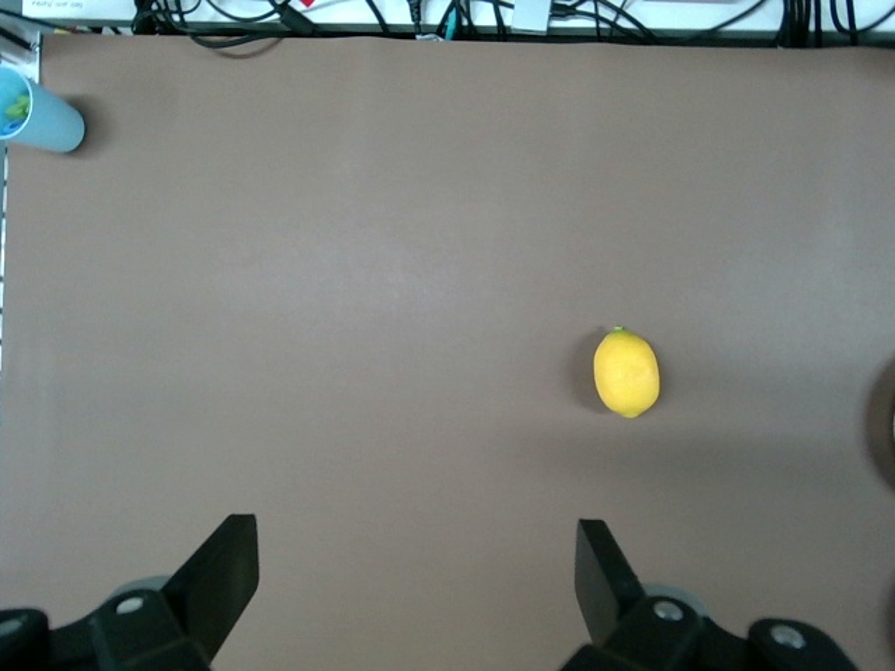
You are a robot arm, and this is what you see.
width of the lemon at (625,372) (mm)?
65 millimetres.

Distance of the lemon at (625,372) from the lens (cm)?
52.9 centimetres.

